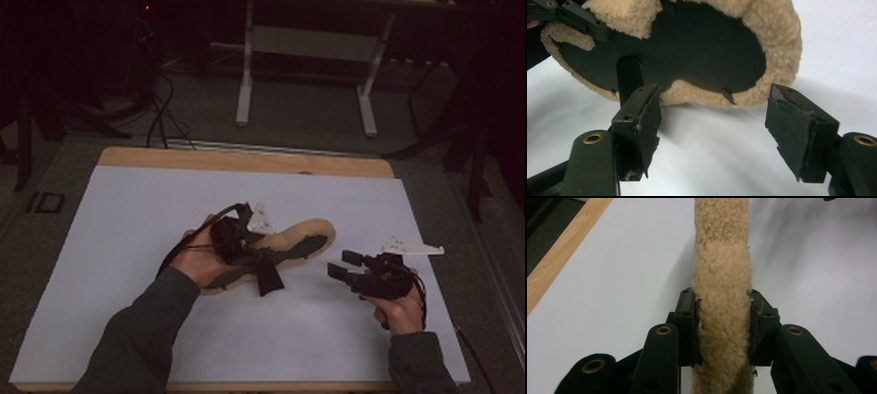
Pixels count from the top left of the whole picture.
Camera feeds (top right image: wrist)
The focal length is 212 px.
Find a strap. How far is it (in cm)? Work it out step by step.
Pixel: (629, 77)
Opposite edges: (617, 82), (642, 78)
Size in pixels = √((642 − 617)² + (82 − 78)²) = 25 px
Physical size ≈ 2.6 cm
Depth = focal length × physical size / size in pixels = 212 × 2.6 / 25 = 22.0 cm
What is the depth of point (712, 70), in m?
0.187
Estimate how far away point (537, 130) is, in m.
0.323
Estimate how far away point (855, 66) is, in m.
0.214
